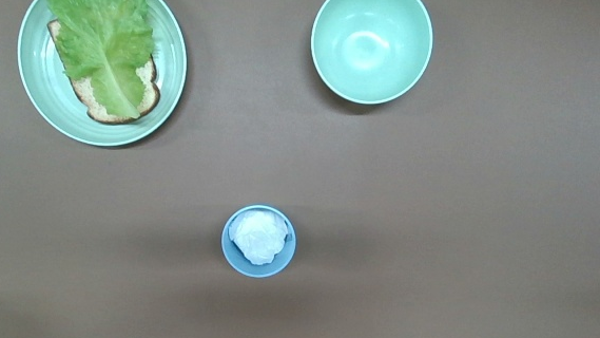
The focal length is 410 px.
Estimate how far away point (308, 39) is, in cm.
50.6
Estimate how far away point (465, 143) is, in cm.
52.6
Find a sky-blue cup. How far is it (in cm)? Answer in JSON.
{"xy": [235, 257], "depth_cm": 49.6}
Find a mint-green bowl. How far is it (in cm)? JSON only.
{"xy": [371, 30], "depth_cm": 49.0}
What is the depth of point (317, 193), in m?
0.54
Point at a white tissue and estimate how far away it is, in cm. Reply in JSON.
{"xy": [258, 232], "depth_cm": 49.2}
